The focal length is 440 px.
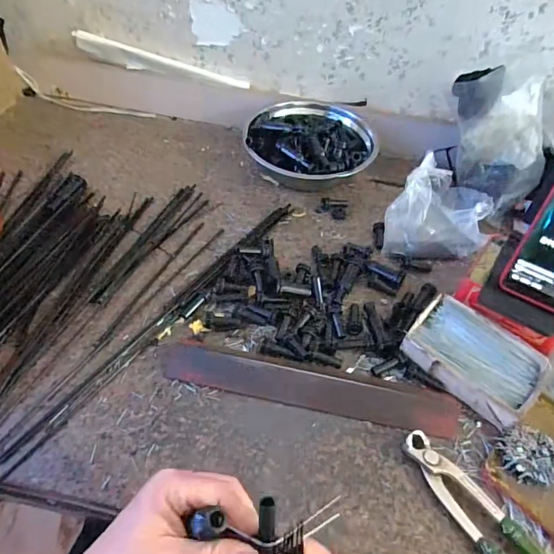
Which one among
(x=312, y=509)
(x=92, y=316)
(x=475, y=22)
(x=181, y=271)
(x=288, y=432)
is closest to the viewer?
(x=312, y=509)

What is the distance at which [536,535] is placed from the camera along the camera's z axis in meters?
0.37

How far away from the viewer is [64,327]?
47.2cm

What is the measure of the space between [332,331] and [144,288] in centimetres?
22.7

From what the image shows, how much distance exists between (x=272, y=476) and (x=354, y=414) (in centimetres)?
10.1

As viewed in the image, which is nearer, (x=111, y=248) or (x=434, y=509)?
(x=434, y=509)

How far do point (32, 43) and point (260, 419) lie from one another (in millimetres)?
766

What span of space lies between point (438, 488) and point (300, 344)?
183mm

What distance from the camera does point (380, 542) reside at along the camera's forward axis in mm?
359

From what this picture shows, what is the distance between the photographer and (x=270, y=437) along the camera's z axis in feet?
1.34

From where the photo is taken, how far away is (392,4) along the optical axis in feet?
2.06

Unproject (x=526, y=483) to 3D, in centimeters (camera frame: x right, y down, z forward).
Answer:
(22.6, 18.7, 39.4)

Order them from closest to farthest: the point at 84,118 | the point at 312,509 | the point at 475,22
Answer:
the point at 312,509, the point at 475,22, the point at 84,118

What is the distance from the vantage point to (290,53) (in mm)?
707

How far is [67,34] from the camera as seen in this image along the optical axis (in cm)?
74.8

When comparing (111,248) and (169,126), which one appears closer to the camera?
(111,248)

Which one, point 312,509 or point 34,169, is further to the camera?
point 34,169

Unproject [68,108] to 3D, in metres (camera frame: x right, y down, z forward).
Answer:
(-0.362, -0.293, 0.756)

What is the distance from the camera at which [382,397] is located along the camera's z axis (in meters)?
0.43

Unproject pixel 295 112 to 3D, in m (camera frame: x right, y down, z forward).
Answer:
(0.030, -0.263, 0.695)

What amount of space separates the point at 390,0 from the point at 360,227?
329 mm

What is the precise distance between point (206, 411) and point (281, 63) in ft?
1.88

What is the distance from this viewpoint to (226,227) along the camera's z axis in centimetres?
59.4
